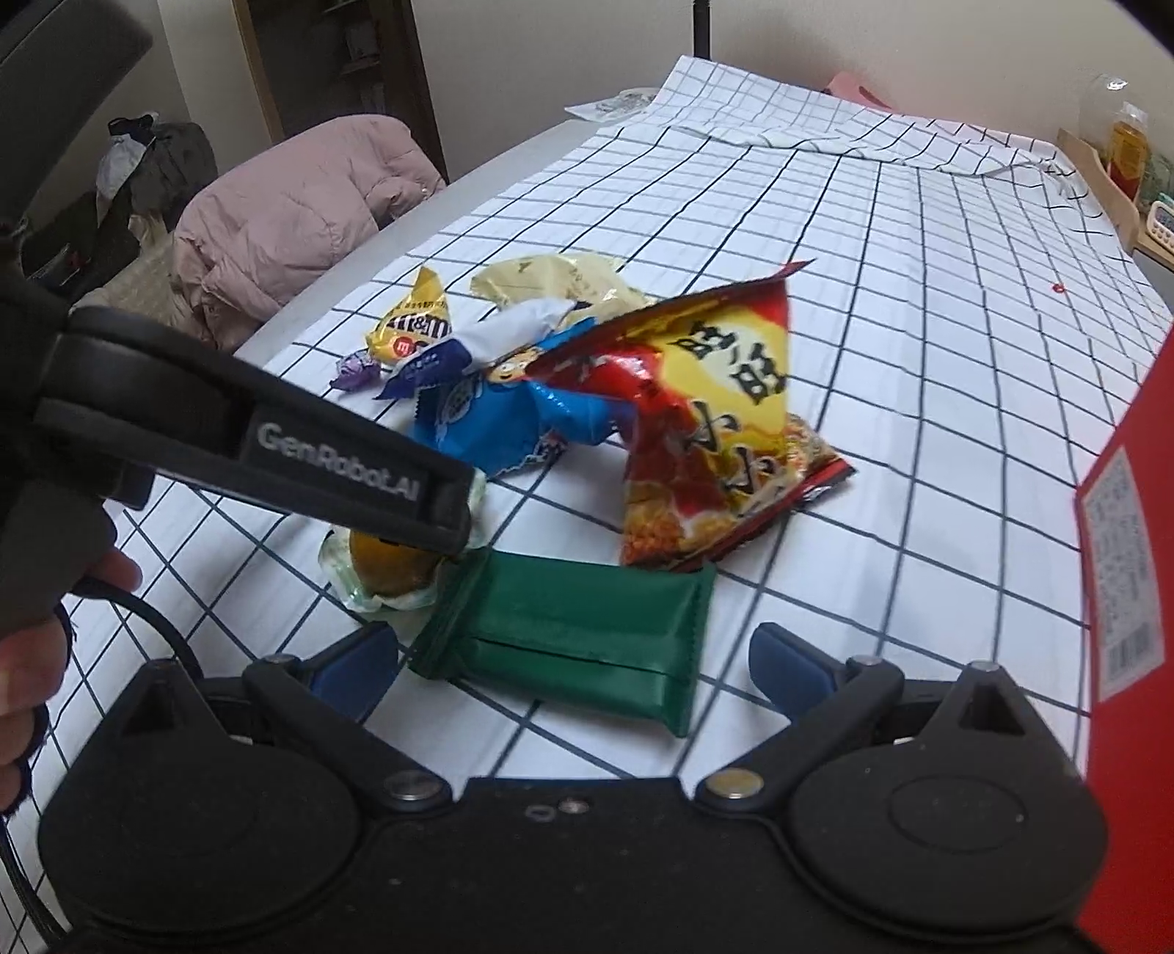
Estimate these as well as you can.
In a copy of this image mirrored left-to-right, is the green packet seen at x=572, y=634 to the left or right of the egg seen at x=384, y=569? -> left
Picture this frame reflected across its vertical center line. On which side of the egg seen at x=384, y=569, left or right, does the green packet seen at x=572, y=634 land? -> left
